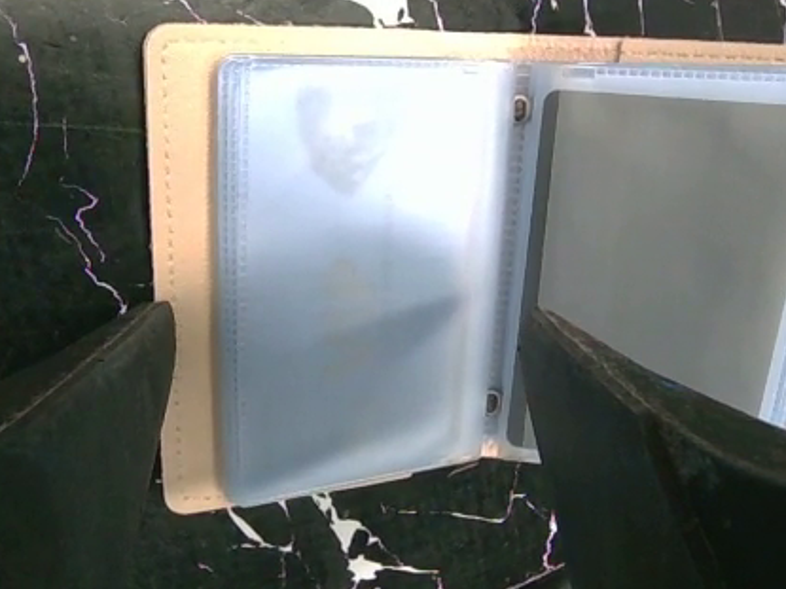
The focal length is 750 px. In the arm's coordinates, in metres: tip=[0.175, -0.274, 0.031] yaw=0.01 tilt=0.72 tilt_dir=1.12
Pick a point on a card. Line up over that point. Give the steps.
Card: pixel (682, 249)
Where the gripper would land: (331, 311)
Gap right in the image ≈ 0.069 m
Gap up in the image ≈ 0.014 m
Image right, in the arm's axes = (cos(yaw), sin(yaw)) = (cos(0.01), sin(0.01)) = (1.000, 0.010)
Image up, in the arm's axes = (-sin(yaw), cos(yaw)) = (-0.010, 1.000)
Move = gap right × image right + gap up × image up = 0.069 × (1.000, 0.010) + 0.014 × (-0.010, 1.000) = (0.069, 0.015) m
New position = tip + move = (0.175, -0.274) + (0.069, 0.015) = (0.244, -0.259) m
Distance to move = √(0.069² + 0.015²) = 0.071 m
Already lined up (within 0.02 m)? 0.071 ≥ 0.02, so no
